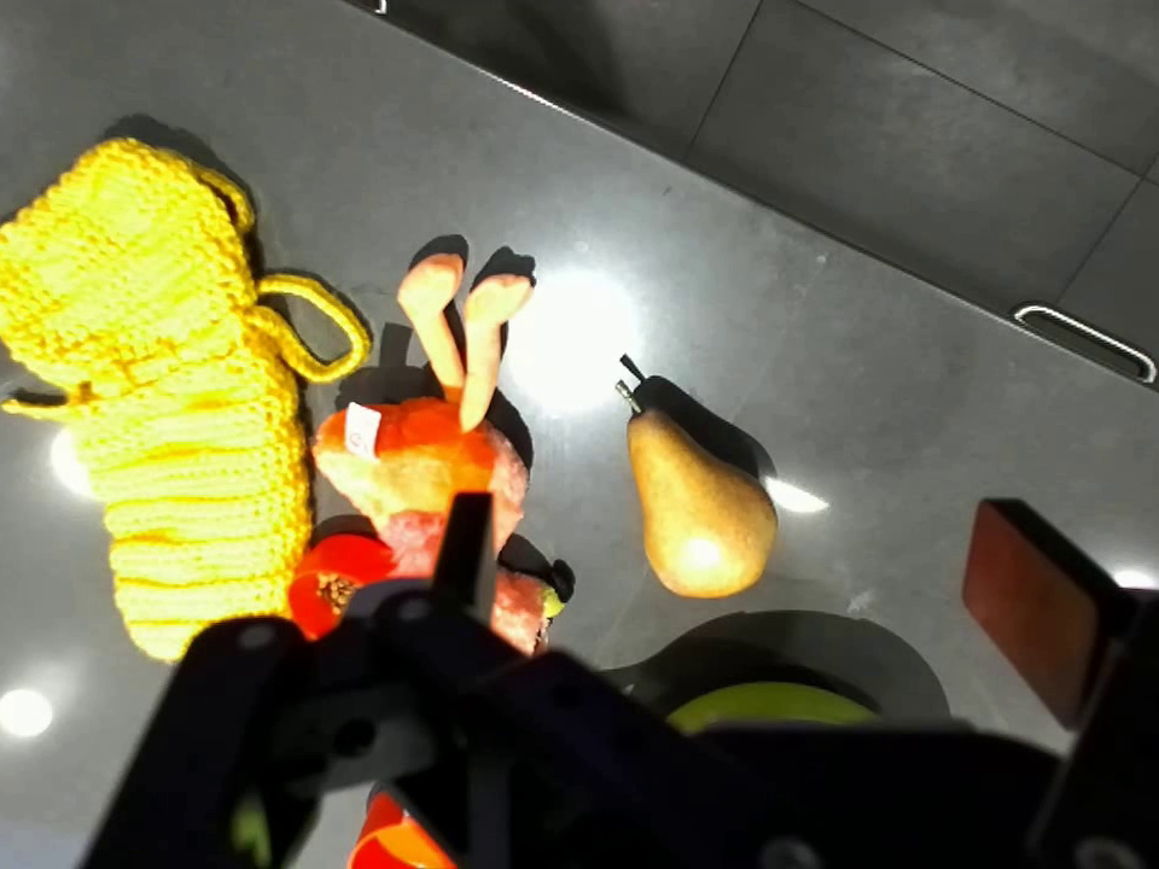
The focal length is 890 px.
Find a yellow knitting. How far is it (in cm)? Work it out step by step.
Position in the image: (186, 459)
Endpoints: (73, 165), (296, 567)
Size in the image = √((296 - 73)² + (567 - 165)²) = 460 px
True size ≈ 22.8 cm
Distance from the camera = focal length · true size / size in the image = 890 · 22.8 / 460 = 44.1 cm
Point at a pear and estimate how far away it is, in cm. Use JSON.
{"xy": [700, 512], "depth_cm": 42.1}
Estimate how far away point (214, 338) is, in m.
0.436
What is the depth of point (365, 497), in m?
0.430
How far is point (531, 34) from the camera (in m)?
1.262
